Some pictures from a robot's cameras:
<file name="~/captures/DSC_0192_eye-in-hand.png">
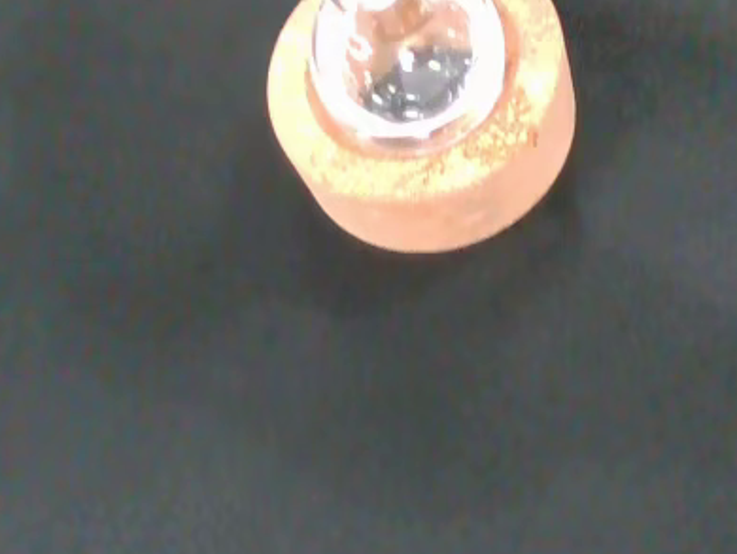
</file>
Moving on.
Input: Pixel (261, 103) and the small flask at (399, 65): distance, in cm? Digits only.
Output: 7.7
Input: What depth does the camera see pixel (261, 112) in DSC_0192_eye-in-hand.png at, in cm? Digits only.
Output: 35.1
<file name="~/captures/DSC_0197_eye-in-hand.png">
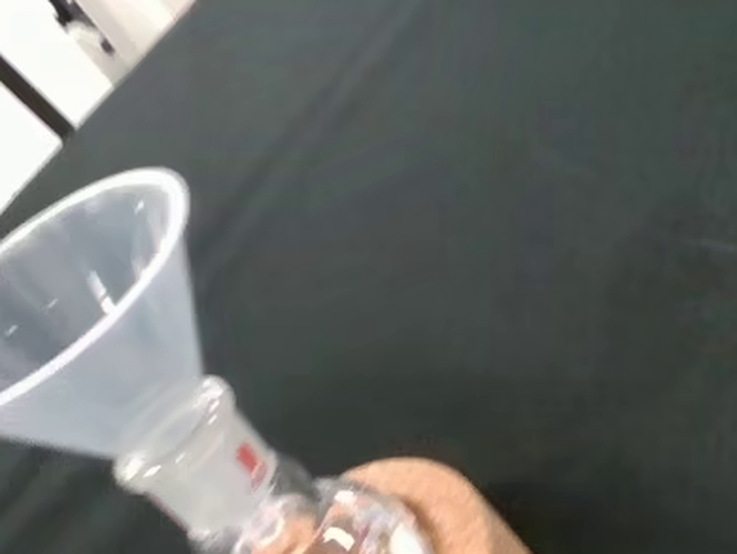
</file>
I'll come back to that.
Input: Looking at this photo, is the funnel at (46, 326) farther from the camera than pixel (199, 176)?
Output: No.
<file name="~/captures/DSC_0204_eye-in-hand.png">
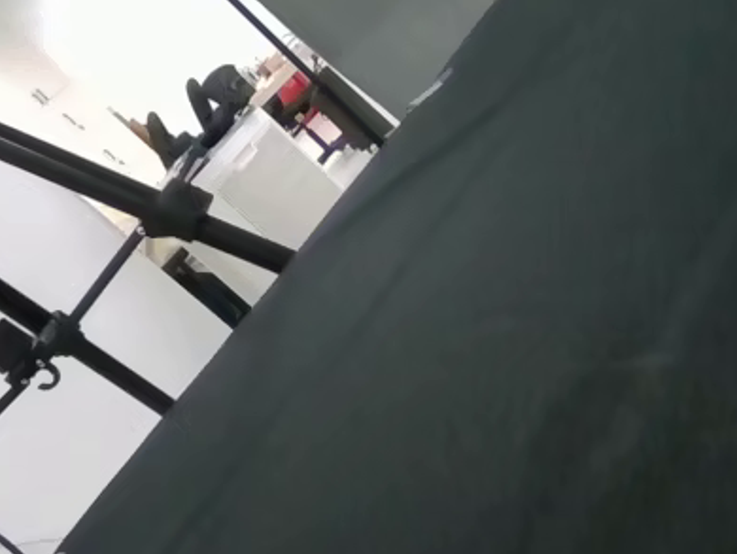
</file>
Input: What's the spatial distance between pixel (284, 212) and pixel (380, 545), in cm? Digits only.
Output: 266.1
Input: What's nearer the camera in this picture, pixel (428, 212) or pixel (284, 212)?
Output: pixel (428, 212)
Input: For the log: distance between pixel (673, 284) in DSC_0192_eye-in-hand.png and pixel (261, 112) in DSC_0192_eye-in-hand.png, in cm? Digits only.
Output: 13.4
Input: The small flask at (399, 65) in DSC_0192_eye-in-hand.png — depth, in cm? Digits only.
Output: 28.6
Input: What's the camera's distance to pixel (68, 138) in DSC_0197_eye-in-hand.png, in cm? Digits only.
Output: 72.8
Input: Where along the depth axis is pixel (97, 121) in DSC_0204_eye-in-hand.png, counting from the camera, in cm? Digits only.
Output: 842.5
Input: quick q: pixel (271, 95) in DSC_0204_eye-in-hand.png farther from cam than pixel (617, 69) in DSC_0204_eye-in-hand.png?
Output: Yes.
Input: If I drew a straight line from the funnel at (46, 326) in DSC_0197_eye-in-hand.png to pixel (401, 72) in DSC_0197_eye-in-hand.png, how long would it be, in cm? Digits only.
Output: 30.9
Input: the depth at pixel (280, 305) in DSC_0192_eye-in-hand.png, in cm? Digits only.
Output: 32.2
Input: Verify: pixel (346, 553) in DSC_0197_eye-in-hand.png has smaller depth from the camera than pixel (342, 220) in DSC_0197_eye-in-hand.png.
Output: Yes.
